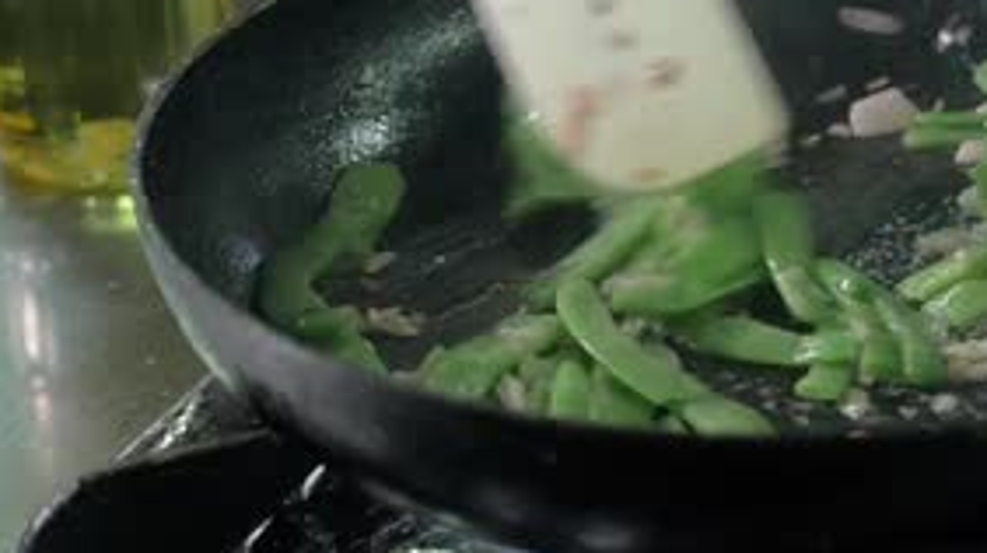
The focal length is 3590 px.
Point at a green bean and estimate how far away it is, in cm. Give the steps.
Location: (330, 239)
Opposite edges: (264, 316), (397, 169)
Apparent size = √((397 - 264)² + (316 - 169)²) = 198 px
Real size ≈ 4.6 cm
Distance from the camera = focal length × real size / apparent size = 3590 × 4.6 / 198 = 83.4 cm
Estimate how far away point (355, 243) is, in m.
0.835
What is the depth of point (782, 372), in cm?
78.8
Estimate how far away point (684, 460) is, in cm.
64.9
